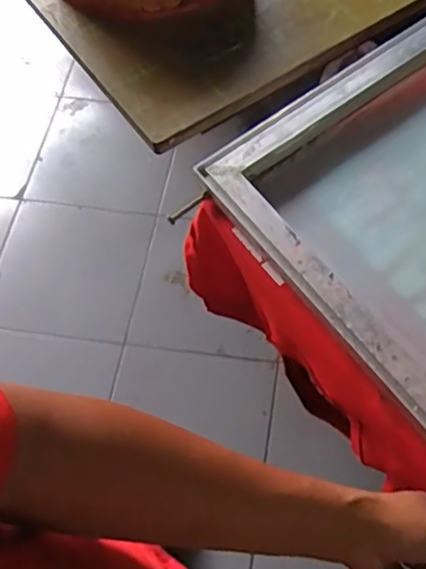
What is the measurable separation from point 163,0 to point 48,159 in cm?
123.7

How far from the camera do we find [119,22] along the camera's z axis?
2.407ft

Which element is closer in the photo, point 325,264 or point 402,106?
point 325,264

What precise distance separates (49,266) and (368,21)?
123.1cm

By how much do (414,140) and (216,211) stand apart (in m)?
0.223

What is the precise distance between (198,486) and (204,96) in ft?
1.550

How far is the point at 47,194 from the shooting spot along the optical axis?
1812 millimetres

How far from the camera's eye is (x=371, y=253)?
1.869 feet

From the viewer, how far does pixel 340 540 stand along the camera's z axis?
402mm

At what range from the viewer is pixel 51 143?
1916 mm

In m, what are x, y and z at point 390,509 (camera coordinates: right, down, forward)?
(0.129, 0.163, 0.409)

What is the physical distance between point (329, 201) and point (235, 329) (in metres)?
0.954

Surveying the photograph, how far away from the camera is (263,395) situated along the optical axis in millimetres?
1477

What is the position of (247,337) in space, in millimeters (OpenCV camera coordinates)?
(92, 138, 1519)

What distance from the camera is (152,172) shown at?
178.7 centimetres

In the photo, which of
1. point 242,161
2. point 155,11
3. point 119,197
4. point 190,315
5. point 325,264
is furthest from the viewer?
point 119,197

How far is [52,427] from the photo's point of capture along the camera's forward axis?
1.071 ft

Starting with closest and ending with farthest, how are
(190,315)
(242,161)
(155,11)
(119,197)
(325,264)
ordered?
(325,264)
(242,161)
(155,11)
(190,315)
(119,197)

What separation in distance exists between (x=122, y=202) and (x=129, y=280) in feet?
0.840

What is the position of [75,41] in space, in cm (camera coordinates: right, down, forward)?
(-16.2, -29.2, 74.9)

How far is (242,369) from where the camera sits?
1502mm

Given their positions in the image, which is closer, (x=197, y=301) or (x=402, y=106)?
(x=402, y=106)
